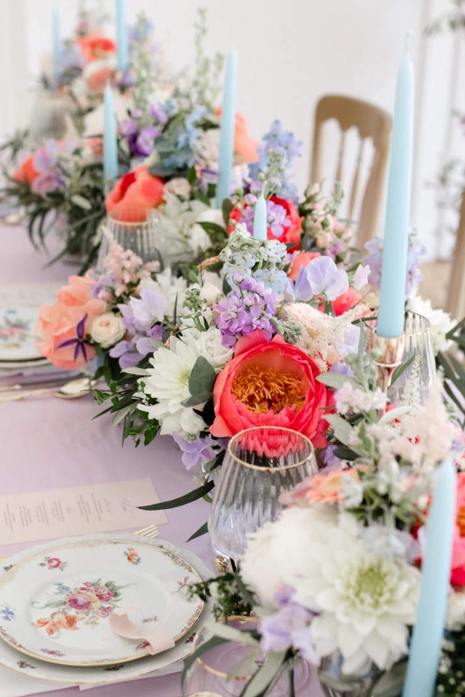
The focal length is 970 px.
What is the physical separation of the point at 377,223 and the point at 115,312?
1340 millimetres

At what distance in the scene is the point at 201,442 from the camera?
1.02m

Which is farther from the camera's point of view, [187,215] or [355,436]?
[187,215]

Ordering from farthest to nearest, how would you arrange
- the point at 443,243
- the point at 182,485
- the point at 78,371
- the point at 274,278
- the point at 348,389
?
the point at 443,243 → the point at 78,371 → the point at 182,485 → the point at 274,278 → the point at 348,389

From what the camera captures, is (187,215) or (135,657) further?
(187,215)

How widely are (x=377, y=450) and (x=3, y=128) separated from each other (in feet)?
10.8

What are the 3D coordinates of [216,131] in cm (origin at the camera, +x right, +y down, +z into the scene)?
(-2, -35, 158)

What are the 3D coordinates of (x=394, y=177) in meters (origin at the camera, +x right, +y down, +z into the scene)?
(0.13, -0.14, 0.80)

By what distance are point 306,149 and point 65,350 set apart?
127 inches

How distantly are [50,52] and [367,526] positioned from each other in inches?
88.3

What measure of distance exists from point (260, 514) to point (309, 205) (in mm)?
681

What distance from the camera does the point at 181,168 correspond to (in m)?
1.55

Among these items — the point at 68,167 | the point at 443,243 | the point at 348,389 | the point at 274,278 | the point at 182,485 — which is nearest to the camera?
the point at 348,389

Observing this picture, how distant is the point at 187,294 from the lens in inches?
42.6

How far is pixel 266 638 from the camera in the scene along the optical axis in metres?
0.65

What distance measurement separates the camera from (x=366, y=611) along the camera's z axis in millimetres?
646

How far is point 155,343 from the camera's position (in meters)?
1.15

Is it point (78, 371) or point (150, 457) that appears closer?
point (150, 457)

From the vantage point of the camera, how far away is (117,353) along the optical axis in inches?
46.5

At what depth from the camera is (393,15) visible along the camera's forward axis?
3991 mm

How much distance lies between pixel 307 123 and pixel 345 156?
0.89ft

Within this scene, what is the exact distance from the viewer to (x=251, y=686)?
69 centimetres

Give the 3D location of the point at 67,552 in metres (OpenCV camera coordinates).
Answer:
(-0.18, 0.22, 1.05)
